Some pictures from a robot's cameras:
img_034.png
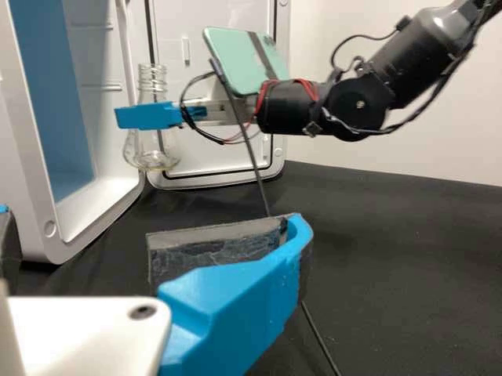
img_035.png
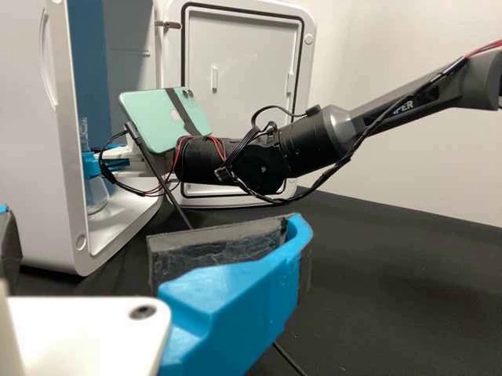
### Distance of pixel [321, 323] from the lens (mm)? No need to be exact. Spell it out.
four hundred six millimetres

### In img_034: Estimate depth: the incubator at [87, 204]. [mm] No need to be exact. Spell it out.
five hundred thirty-two millimetres

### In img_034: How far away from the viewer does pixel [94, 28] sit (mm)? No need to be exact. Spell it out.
five hundred thirty millimetres

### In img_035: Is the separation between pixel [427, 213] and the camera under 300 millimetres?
no

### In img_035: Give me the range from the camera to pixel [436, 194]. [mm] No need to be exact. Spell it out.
seven hundred forty millimetres

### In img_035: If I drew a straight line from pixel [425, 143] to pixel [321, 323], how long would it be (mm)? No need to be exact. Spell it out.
four hundred eighty-five millimetres

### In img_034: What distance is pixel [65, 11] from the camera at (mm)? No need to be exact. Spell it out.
five hundred twenty-three millimetres

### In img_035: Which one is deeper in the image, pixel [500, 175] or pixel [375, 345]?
pixel [500, 175]

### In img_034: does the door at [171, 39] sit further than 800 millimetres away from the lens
no

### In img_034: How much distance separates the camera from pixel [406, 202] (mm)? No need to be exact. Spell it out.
six hundred eight millimetres

